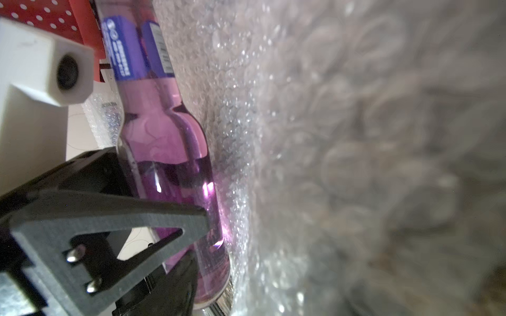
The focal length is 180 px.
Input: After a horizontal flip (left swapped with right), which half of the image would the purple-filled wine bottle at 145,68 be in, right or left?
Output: right
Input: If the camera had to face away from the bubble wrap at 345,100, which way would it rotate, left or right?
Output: left
